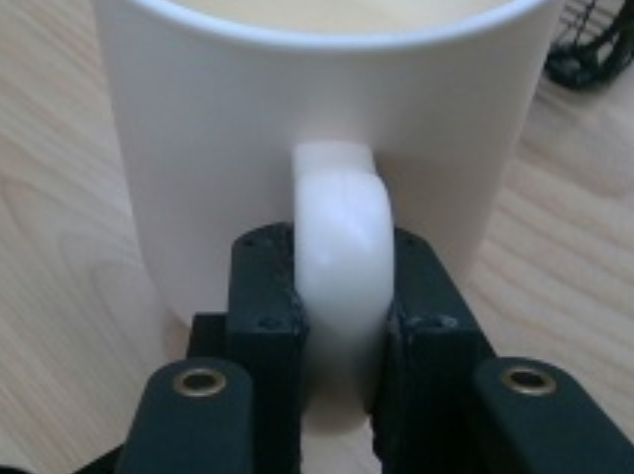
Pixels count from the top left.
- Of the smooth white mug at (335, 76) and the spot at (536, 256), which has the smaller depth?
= smooth white mug at (335, 76)
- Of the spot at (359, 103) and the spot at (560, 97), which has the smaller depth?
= spot at (359, 103)
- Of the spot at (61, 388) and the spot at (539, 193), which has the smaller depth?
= spot at (61, 388)
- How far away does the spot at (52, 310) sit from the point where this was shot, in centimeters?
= 17.6
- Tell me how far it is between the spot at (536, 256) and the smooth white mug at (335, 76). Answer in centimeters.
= 12.9
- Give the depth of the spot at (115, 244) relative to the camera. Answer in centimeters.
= 18.8
